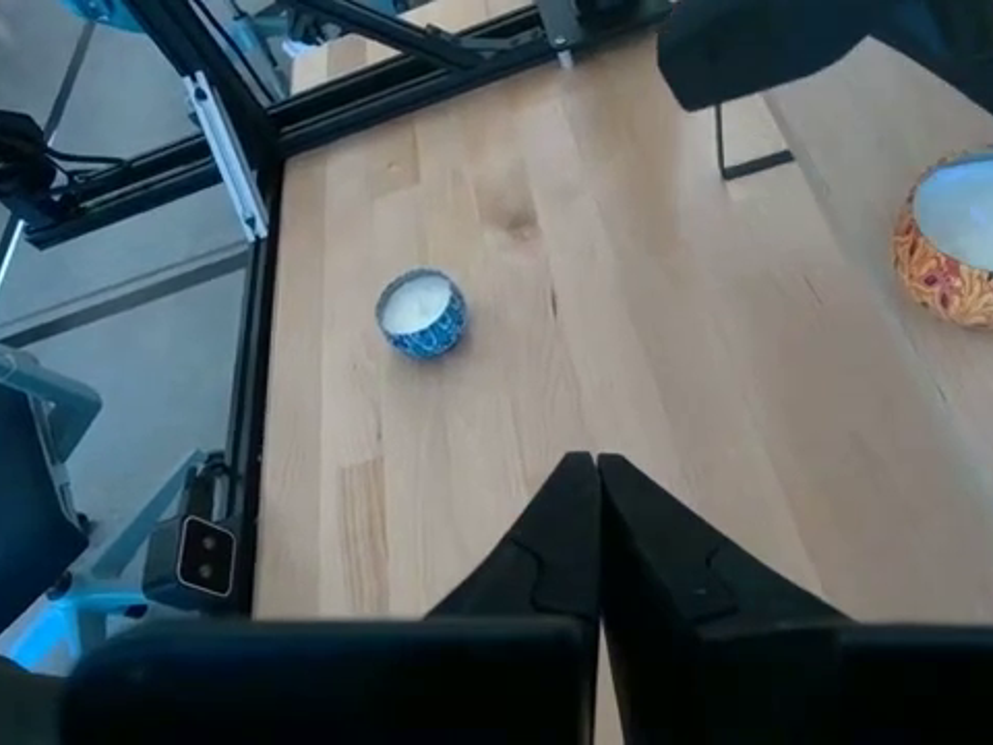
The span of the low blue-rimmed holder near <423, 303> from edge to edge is 0.06 m.
